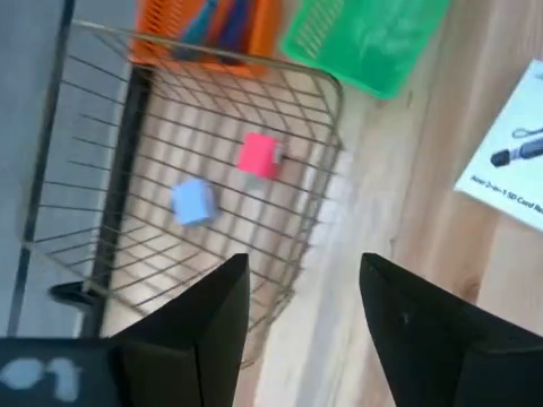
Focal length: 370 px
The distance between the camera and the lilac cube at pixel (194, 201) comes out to 39.1 cm.
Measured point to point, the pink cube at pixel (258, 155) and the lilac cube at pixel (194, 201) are 8.9 cm apart.
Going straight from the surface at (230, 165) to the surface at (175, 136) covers 8.6 cm.
